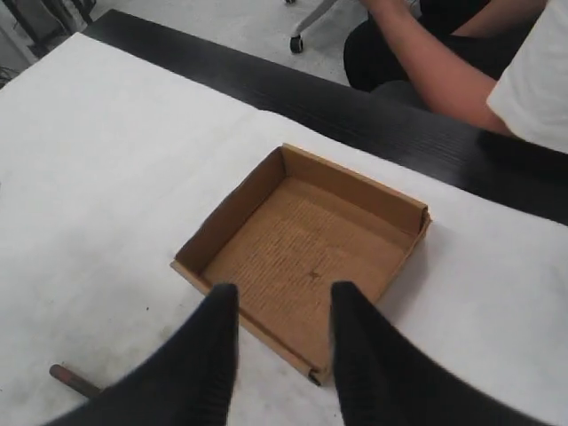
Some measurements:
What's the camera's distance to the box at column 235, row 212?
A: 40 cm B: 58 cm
A
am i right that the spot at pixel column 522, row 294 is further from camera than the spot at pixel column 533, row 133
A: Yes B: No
B
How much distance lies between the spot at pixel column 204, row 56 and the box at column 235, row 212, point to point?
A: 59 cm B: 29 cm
B
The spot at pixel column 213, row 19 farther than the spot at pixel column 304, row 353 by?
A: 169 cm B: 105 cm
A
